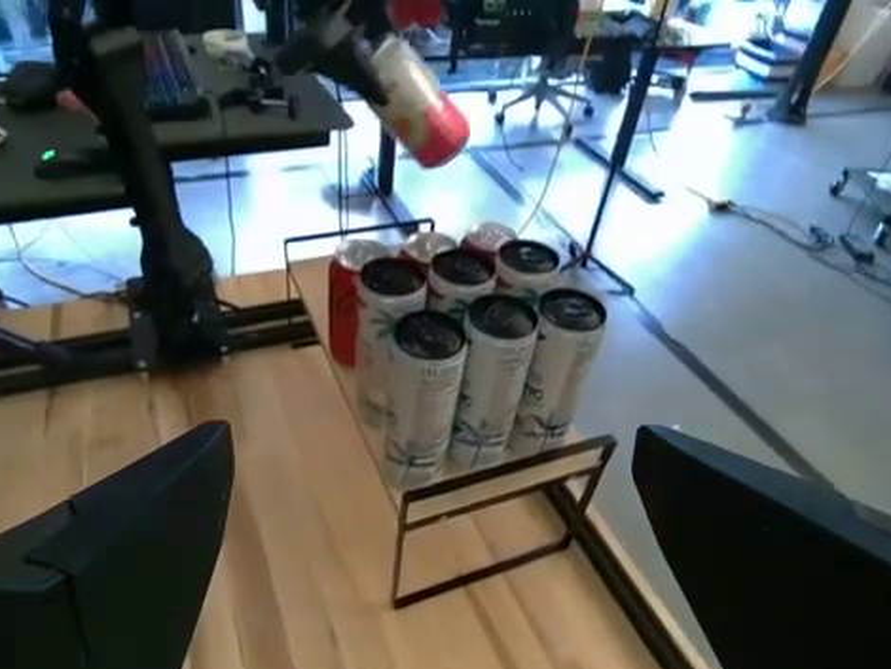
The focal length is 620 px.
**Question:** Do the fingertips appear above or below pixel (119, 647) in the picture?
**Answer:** above

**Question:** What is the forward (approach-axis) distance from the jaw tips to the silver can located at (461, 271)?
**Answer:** 41.0 centimetres

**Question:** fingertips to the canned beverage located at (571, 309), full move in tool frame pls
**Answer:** right 13.1 centimetres, down 9.2 centimetres, forward 36.9 centimetres

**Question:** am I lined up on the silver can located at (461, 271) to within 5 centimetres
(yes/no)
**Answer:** no

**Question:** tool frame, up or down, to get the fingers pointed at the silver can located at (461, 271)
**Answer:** down

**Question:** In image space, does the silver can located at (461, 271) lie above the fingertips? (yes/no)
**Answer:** yes

